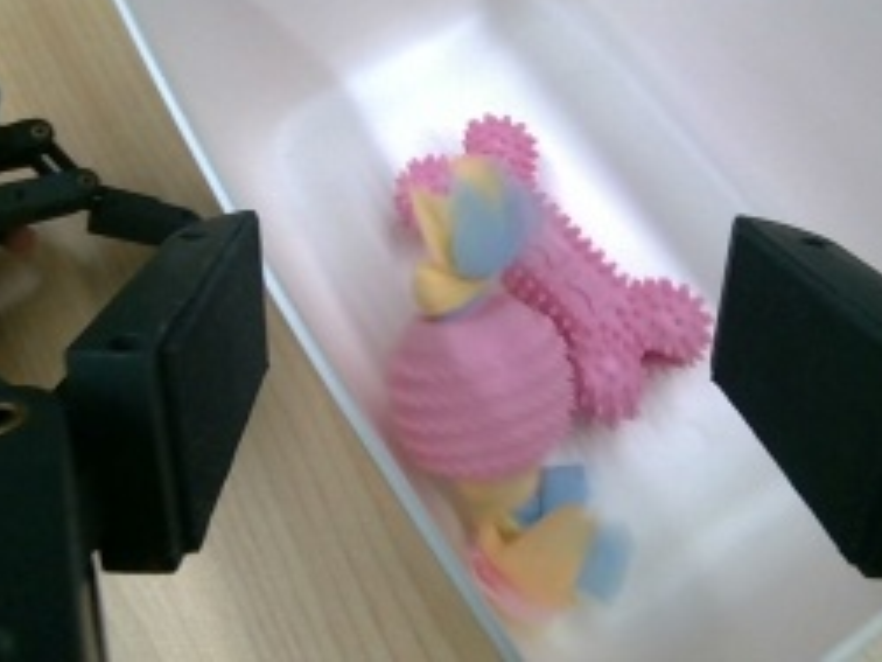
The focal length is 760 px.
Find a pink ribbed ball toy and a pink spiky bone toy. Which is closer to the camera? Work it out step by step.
Pink ribbed ball toy: at (481, 401), depth ≈ 22.2 cm
Pink spiky bone toy: at (582, 285), depth ≈ 24.9 cm
Depths: 22.2 < 24.9
Closer: pink ribbed ball toy
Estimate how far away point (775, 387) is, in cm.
8.7
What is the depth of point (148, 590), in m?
0.251
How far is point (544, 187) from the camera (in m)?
0.301
